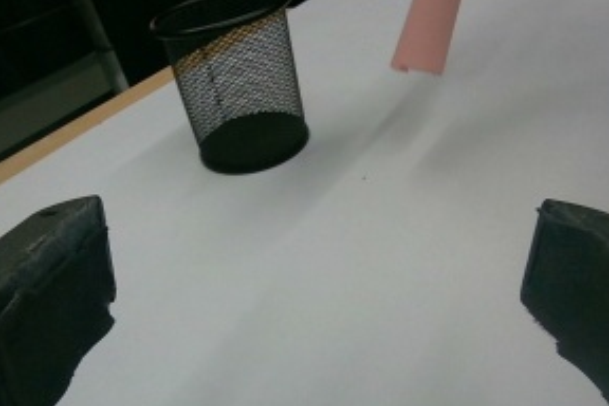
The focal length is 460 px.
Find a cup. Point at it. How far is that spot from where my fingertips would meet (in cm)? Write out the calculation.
Where the fingertips would meet: at (327, 263), depth ≈ 11.2 cm
Cup: at (235, 81), depth ≈ 27.8 cm
Forward = object depth - fingertip depth = 27.8 - 11.2 = 16.6 cm
Right of the fingertips ≈ -4.0 cm
Down from the fingertips ≈ -10.1 cm
Distance = sqrt(forward^2 + right^2 + down^2) = sqrt(16.6^2 + (-4.0)^2 + (-10.1)^2) = 19.8 cm
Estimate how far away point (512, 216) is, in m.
0.230
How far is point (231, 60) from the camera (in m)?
0.269
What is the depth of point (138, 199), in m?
0.317
